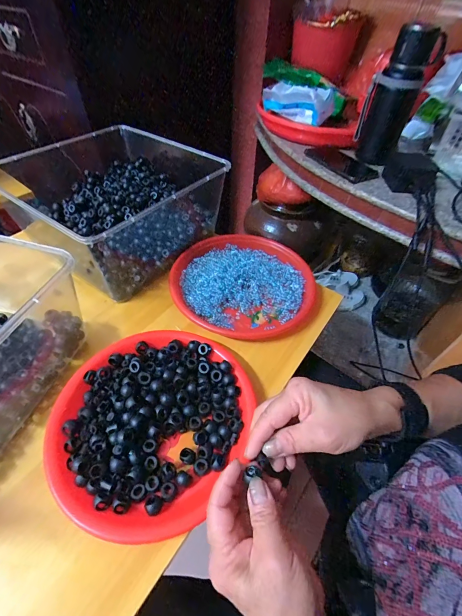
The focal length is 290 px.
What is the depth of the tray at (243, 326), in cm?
49.8
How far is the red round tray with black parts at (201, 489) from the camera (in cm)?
34.2
